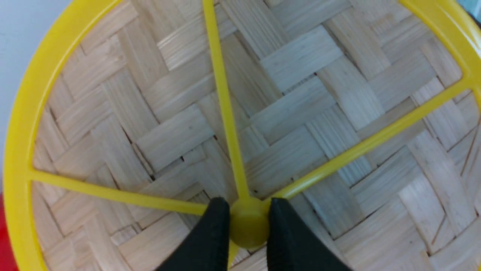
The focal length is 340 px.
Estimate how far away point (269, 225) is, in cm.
10.9
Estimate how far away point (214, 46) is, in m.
0.13
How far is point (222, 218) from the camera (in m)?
0.10
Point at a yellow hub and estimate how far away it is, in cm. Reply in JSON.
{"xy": [249, 219], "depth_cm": 11.1}
